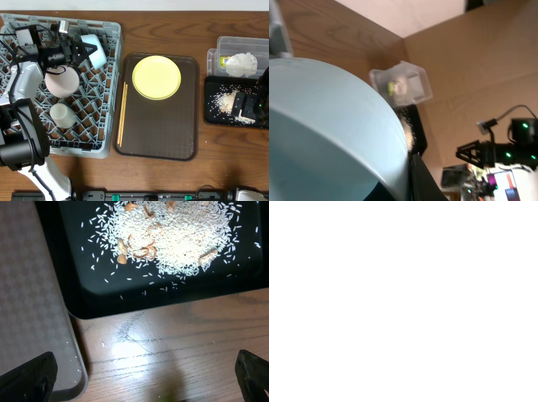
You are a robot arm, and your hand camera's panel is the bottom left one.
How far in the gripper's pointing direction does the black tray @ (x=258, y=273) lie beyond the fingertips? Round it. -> Around 7 inches.
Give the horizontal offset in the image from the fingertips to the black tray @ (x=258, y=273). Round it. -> Right 6 inches.
